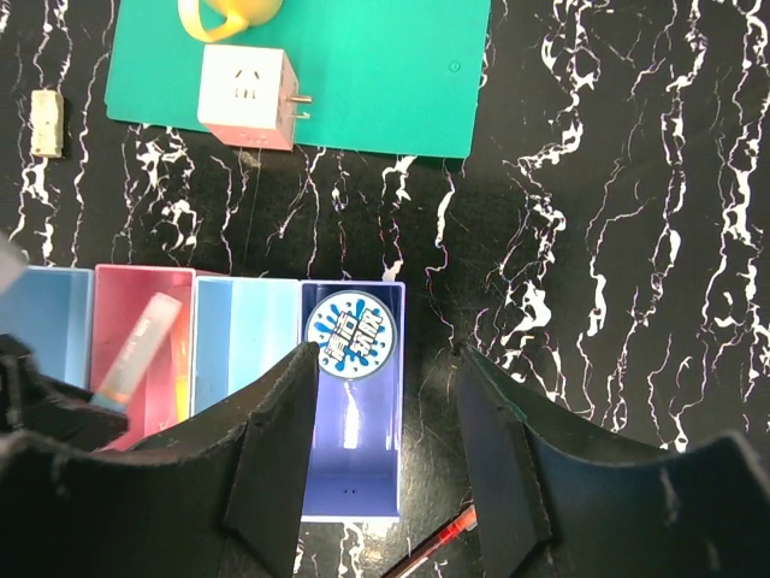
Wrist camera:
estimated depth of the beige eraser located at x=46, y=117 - 398 mm.
